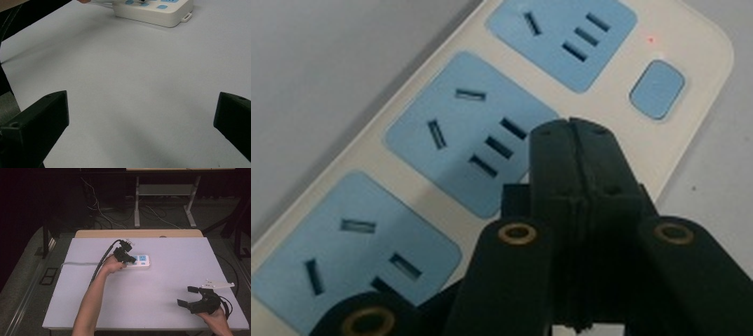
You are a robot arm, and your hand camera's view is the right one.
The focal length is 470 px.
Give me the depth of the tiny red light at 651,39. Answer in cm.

13.8

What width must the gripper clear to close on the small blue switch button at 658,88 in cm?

1.2

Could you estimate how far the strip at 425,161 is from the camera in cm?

11.4

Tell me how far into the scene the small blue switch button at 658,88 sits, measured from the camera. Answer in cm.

13.3

